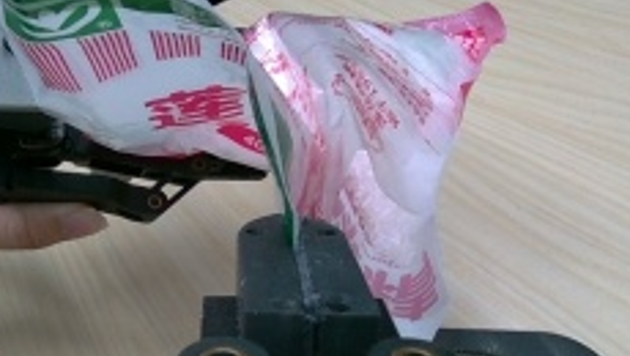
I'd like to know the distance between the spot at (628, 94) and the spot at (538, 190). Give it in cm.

The spot at (628, 94) and the spot at (538, 190) are 9.8 cm apart.

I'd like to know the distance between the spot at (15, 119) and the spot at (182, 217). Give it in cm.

The spot at (15, 119) and the spot at (182, 217) are 17.9 cm apart.

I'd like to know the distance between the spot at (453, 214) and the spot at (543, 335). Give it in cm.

The spot at (453, 214) and the spot at (543, 335) are 15.5 cm apart.

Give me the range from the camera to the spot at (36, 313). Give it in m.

Looking through the camera, the spot at (36, 313) is about 0.308 m away.

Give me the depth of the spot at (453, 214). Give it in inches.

The depth of the spot at (453, 214) is 12.6 in.

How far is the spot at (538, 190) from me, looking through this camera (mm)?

Measured from the camera, the spot at (538, 190) is 326 mm away.

